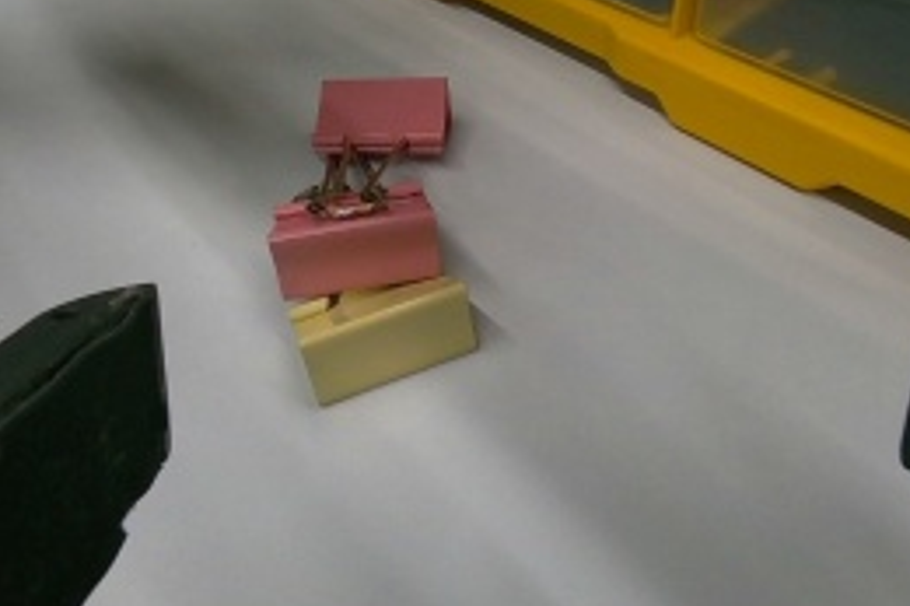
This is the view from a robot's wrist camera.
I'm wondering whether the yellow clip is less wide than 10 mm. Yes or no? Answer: No
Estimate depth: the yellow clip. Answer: 181 mm
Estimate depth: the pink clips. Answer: 195 mm
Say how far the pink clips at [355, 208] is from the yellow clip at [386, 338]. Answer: 36 mm
